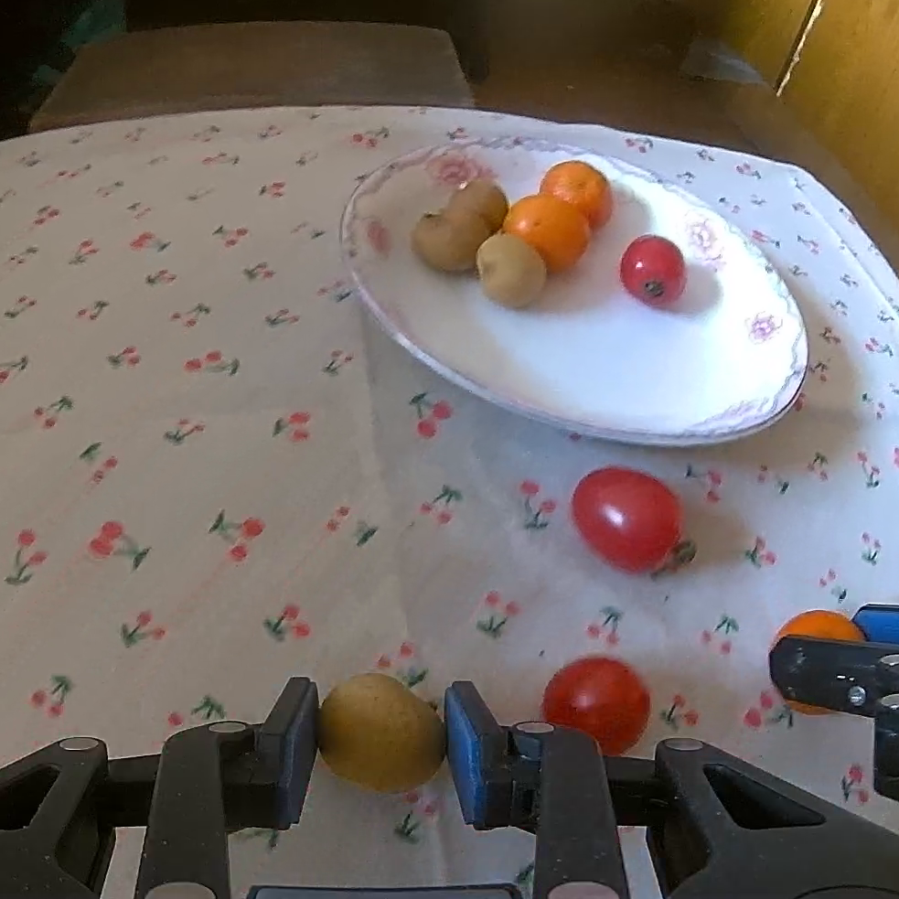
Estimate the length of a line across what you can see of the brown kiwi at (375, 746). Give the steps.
Physical size ≈ 2.5 cm
Opposite edges: (356, 786), (405, 686)
Apparent size = √((405 - 356)² + (786 - 686)²) = 111 px
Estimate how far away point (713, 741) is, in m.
0.183
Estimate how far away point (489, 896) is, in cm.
6.2
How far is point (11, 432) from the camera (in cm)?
21.0
